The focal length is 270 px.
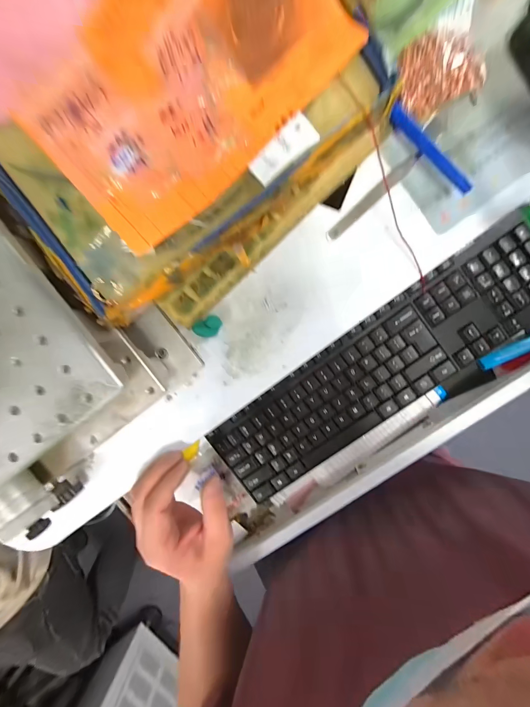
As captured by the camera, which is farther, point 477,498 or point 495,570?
point 477,498

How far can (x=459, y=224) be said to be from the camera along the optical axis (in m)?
0.242

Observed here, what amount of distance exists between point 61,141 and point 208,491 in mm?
304

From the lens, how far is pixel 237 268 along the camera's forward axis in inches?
9.54

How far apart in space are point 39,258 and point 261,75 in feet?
0.677

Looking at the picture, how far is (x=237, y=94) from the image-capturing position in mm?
185

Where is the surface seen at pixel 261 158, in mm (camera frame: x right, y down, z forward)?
(-3, -139, 190)

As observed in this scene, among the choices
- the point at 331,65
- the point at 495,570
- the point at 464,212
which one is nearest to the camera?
the point at 331,65

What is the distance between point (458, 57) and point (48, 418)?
41.5 centimetres

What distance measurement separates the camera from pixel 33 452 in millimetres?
192

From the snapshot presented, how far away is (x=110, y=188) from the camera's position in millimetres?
191

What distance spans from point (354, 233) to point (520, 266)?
189mm

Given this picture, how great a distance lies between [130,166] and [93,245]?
2.53 inches

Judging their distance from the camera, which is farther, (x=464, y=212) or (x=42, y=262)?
(x=464, y=212)

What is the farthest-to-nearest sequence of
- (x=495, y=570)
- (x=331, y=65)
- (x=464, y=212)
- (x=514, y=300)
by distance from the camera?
1. (x=514, y=300)
2. (x=464, y=212)
3. (x=495, y=570)
4. (x=331, y=65)

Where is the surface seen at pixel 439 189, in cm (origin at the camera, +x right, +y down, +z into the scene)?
(15.7, -14.8, 24.0)

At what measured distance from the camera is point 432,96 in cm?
22.0

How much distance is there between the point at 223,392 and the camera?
0.901ft

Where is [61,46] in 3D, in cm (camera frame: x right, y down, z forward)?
(-14.4, -21.7, 18.9)

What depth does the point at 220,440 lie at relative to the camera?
1.078 ft

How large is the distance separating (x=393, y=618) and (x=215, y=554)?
0.153 m

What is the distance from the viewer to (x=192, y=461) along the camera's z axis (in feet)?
1.159

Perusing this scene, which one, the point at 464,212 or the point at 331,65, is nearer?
the point at 331,65
